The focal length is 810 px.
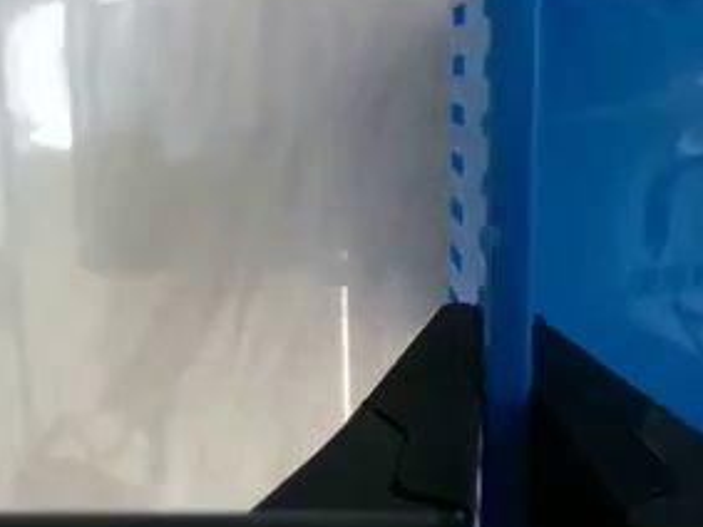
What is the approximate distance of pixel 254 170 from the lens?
0.653 ft

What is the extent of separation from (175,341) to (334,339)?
39 millimetres

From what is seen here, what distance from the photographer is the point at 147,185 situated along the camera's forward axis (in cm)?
19.7

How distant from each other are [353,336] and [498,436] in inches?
5.10

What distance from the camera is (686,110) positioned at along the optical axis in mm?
172

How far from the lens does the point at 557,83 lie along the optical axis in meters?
0.165

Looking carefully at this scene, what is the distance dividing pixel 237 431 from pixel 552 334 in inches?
5.30

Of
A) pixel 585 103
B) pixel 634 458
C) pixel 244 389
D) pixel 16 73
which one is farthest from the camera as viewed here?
pixel 244 389

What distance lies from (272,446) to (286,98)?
8.9 centimetres

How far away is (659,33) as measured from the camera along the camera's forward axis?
167 millimetres

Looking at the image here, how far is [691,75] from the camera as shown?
0.170 meters

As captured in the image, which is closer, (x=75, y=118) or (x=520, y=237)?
(x=520, y=237)

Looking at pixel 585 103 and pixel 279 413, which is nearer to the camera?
pixel 585 103

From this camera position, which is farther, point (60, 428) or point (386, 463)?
point (60, 428)

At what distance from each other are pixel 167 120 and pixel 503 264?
133 mm

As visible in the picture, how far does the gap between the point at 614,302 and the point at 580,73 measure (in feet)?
0.170

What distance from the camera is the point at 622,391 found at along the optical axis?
0.077 m

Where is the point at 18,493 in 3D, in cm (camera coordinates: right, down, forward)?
(-8.1, 5.6, 20.9)

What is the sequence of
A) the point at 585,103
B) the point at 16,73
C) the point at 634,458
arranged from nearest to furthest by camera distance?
the point at 634,458 → the point at 585,103 → the point at 16,73

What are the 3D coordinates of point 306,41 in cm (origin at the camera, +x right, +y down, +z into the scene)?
(-1.0, -5.4, 19.4)

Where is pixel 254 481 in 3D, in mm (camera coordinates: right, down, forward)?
(-24, 56, 216)

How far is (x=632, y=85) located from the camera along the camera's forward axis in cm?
16.8

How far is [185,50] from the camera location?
19.1 cm
